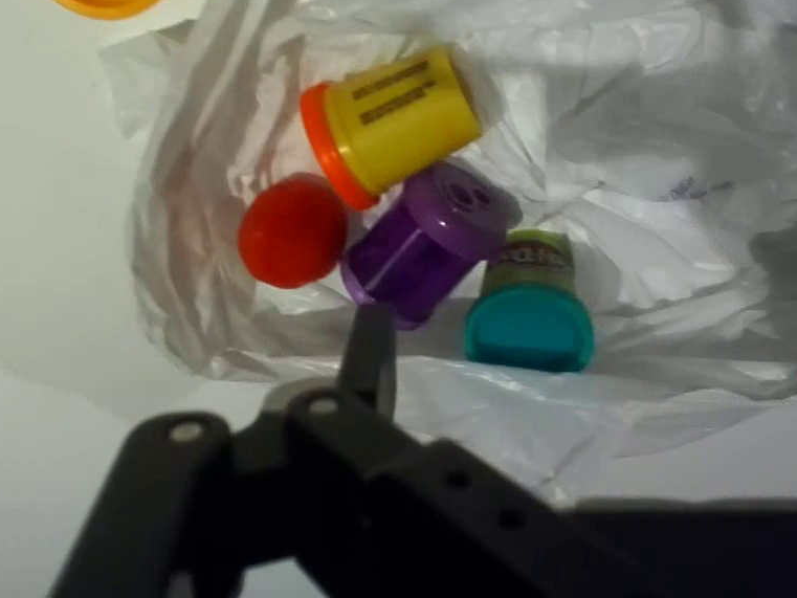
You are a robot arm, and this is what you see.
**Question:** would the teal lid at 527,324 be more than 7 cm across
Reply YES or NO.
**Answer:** NO.

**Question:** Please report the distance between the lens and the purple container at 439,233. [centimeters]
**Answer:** 28.8 cm.

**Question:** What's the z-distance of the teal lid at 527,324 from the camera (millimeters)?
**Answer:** 295 mm.

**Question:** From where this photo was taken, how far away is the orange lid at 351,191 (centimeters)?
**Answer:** 27.9 cm.

